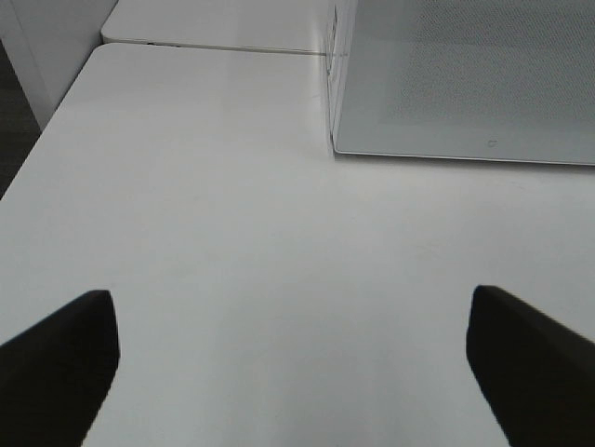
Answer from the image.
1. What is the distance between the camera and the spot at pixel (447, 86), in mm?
approx. 430 mm
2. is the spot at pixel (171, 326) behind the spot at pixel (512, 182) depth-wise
no
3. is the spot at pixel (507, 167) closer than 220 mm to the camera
no
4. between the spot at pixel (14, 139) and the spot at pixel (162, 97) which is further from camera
the spot at pixel (14, 139)
